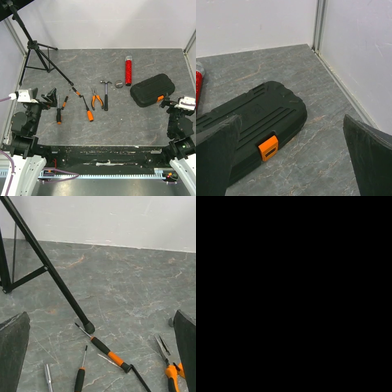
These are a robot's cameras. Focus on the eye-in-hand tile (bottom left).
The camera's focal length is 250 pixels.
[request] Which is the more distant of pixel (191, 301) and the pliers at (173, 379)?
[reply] pixel (191, 301)
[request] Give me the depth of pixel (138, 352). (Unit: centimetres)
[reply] 49.0 cm
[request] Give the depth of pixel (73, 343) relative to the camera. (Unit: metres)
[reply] 0.481 m
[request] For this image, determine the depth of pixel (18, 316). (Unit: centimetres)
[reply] 13.4 cm
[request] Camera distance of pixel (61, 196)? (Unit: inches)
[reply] 24.8 in
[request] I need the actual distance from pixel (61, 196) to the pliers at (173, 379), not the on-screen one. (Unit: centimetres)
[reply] 49.4 cm
